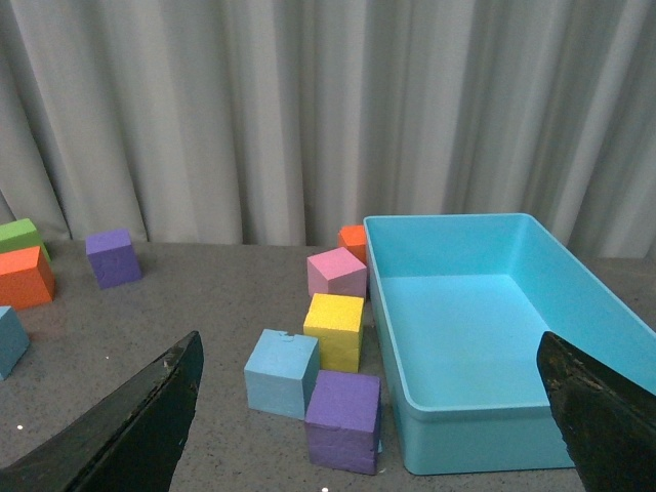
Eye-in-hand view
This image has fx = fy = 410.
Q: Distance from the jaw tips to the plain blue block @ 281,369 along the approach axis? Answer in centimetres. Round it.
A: About 21 cm.
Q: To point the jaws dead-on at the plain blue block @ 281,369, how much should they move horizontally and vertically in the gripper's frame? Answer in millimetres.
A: 54 mm left / 224 mm down.
